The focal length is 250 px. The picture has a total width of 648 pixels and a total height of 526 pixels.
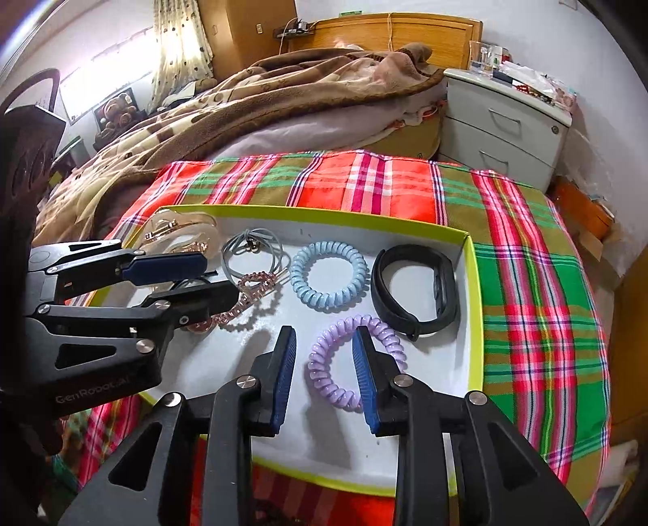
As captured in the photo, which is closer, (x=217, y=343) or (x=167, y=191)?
(x=217, y=343)

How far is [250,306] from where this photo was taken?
0.16 meters

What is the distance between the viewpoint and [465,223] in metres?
0.19

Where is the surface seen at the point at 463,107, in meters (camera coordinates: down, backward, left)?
(-0.488, -0.533, -0.418)

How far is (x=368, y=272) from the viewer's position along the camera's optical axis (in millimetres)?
168

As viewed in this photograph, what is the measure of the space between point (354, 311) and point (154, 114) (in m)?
2.31

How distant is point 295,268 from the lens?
0.17 meters

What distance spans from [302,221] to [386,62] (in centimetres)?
74.4

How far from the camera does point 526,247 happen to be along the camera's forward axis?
0.16m

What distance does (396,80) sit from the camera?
531mm

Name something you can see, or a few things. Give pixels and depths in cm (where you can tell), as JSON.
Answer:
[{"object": "purple coil hair tie", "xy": [348, 360]}, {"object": "blue coil tie", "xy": [330, 275]}, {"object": "black wristband", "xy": [417, 293], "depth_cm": 15.5}]

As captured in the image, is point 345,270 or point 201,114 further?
point 201,114

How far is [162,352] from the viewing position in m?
0.08

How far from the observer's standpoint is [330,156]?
269 mm

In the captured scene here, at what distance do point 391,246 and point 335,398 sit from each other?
0.10m

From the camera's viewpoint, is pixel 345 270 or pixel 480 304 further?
pixel 345 270

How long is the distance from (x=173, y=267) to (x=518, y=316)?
23.5 centimetres

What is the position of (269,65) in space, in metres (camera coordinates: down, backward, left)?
(-1.093, -0.966, 0.280)
